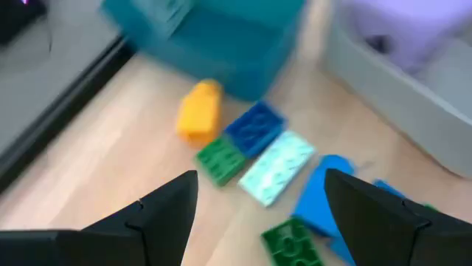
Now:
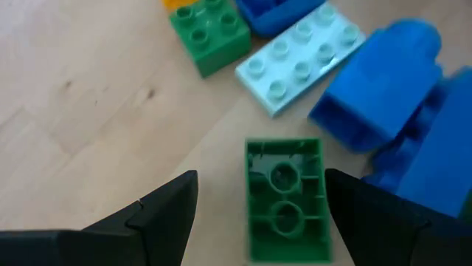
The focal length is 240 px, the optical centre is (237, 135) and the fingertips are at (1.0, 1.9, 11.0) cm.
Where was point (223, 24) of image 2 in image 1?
[226, 159]
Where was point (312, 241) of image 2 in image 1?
out of view
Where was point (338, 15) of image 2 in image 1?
[294, 138]
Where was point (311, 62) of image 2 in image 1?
[283, 170]
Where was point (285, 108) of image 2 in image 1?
[273, 201]
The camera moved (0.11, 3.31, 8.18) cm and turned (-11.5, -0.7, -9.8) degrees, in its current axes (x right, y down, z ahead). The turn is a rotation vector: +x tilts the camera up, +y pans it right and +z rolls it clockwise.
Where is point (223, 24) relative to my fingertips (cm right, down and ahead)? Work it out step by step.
Match in image 1: (226, 159)
Lens distortion: small
Corrected for the turn = (226, 159) rotated by (11.5, 0.7, 9.8) degrees = (229, 109)
Parallax in y = 109 - 24 = 85 px
Pixels from centre = 109 - 135 = -26 px
Depth = (focal length × move down - pixels from centre × move ahead) / parallax = (240 × 3.31 - (-26) × 8.18) / 85 = (794.4 - (-212.68)) / 85 = 1007.08 / 85 = 11.8 cm
Right of the camera = (x - centre x) × depth / focal length = (223 - 237) × 11.8 / 240 = -0.7 cm
Down from the camera = (y - centre y) × depth / focal length = (24 - 135) × 11.8 / 240 = -5.5 cm
Offset = (right, down, depth) - fingertips = (-0.7, -5.5, 11.8) - (1.0, 1.9, 11.0) = (-1.7, -7.4, 0.8) cm
Between the fingers? no
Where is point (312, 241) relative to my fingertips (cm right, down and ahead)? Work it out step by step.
Match in image 1: out of view, so can't triangulate
Depth by eye ≈ 9.2 cm
Right of the camera = (x - centre x) × depth / focal length = (312 - 237) × 9.2 / 240 = 2.9 cm
Down from the camera = (y - centre y) × depth / focal length = (241 - 135) × 9.2 / 240 = 4.1 cm
Offset = (right, down, depth) - fingertips = (2.9, 4.1, 9.2) - (1.0, 1.9, 11.0) = (1.9, 2.2, -1.8) cm
Between the fingers? maybe
